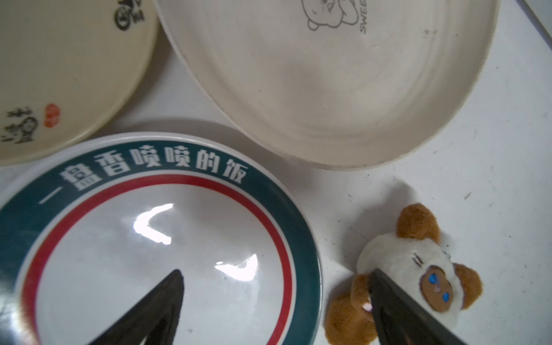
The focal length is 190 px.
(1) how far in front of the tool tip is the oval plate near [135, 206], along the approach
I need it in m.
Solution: 0.028 m
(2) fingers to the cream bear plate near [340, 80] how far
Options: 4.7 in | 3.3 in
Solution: 4.7 in
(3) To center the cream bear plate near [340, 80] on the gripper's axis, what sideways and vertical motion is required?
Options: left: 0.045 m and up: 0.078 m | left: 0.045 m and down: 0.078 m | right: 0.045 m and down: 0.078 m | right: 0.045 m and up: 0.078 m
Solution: right: 0.045 m and up: 0.078 m
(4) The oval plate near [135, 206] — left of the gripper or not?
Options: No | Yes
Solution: Yes
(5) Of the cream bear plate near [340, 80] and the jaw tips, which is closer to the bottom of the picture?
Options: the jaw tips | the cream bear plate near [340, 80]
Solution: the jaw tips
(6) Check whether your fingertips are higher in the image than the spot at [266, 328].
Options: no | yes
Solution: yes
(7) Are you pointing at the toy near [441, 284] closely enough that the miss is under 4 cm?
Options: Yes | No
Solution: No
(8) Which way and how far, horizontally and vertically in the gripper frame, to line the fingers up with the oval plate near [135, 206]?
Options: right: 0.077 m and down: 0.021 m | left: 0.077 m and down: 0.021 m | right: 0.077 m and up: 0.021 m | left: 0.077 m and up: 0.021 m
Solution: left: 0.077 m and up: 0.021 m
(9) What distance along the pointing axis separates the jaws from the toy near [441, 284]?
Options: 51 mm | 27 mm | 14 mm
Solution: 14 mm
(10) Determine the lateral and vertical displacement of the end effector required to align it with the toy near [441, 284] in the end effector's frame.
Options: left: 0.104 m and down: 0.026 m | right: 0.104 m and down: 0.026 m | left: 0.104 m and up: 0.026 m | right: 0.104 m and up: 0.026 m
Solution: right: 0.104 m and down: 0.026 m
